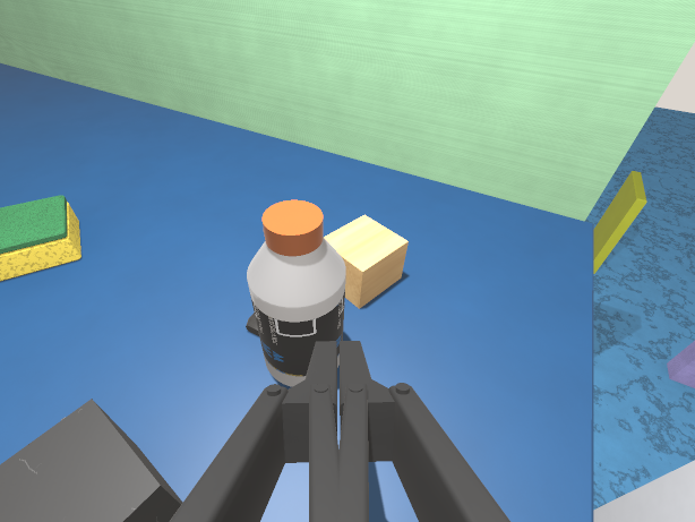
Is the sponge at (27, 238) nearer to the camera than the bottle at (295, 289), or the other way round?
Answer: The bottle, I think.
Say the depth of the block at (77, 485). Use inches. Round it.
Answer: About 5 inches.
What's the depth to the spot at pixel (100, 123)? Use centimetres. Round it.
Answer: Roughly 54 centimetres from the viewpoint.
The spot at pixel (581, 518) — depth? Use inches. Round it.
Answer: It's about 7 inches away.
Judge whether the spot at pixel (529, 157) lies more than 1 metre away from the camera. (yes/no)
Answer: no
